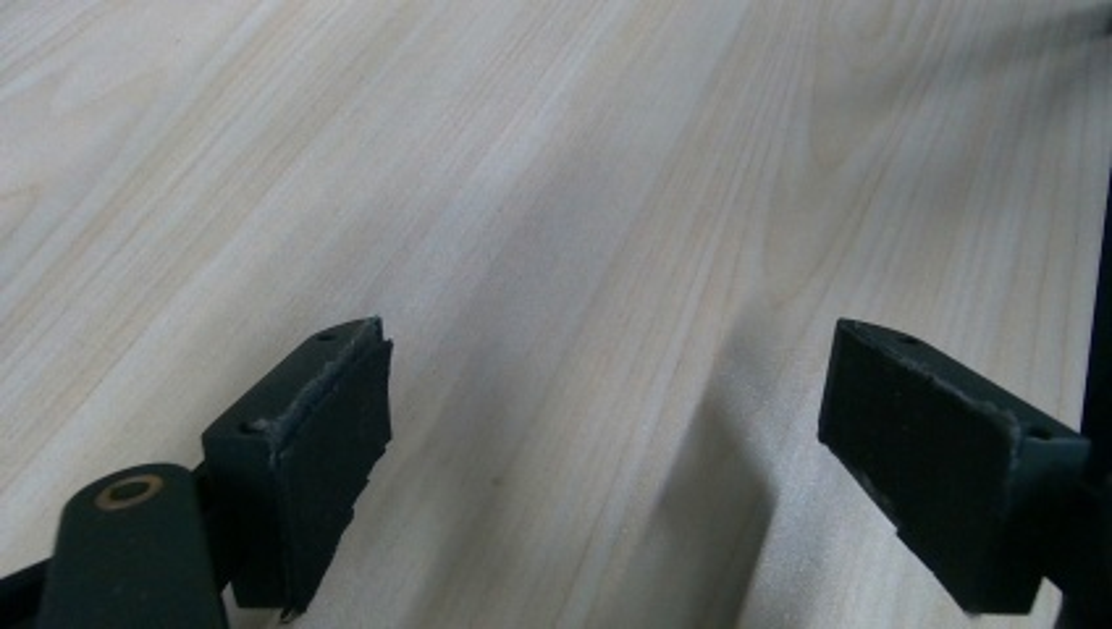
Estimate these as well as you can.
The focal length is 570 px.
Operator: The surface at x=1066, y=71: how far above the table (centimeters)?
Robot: It's 0.0 cm up.
